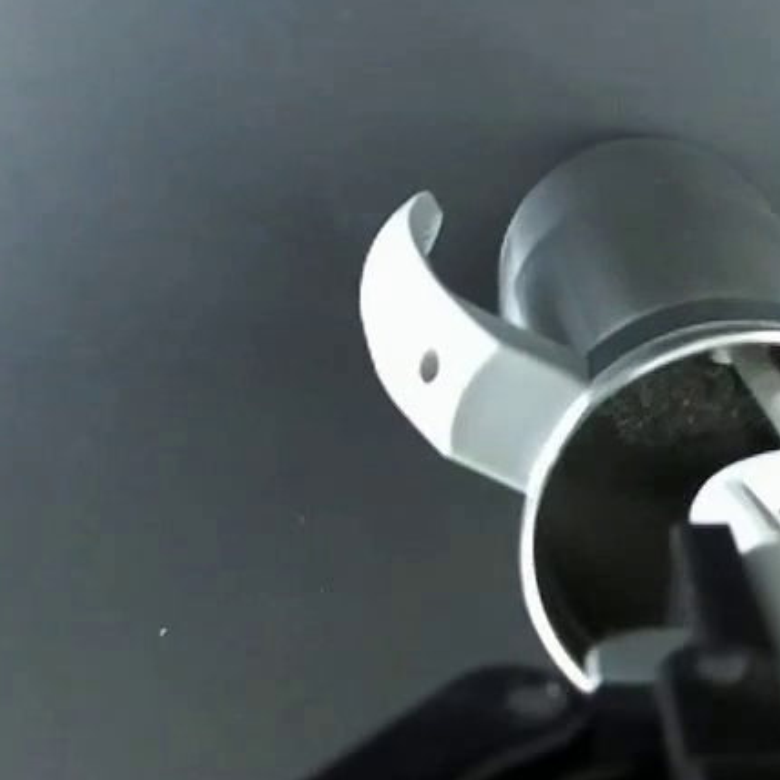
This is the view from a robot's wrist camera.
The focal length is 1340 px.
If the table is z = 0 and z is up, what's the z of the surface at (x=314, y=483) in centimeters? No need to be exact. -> 0
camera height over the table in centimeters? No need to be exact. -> 46
